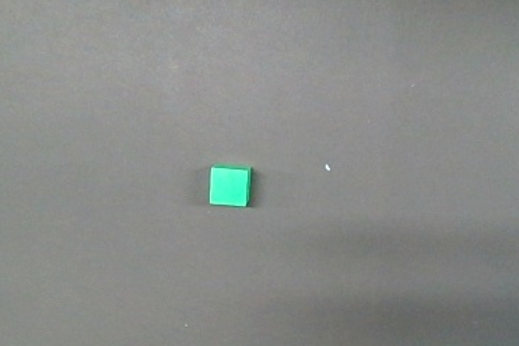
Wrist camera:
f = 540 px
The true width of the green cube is 38 mm.
